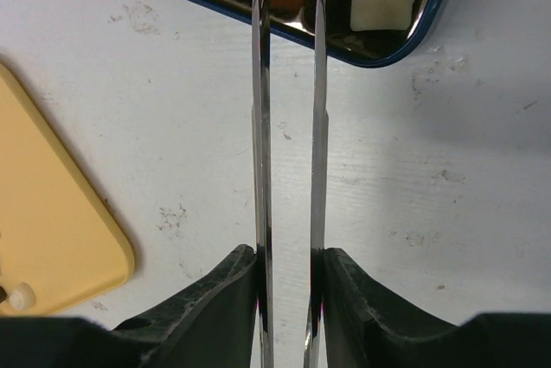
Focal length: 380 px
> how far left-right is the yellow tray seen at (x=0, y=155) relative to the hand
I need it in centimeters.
27.0cm to the left
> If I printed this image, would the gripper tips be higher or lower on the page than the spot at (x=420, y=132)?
lower
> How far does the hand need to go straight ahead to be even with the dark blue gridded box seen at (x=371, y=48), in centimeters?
5.8cm
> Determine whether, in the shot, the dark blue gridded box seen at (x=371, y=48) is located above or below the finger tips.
above
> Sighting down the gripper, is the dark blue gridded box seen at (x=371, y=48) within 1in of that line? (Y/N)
N
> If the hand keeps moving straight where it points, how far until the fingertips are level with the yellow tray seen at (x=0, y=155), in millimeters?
174mm
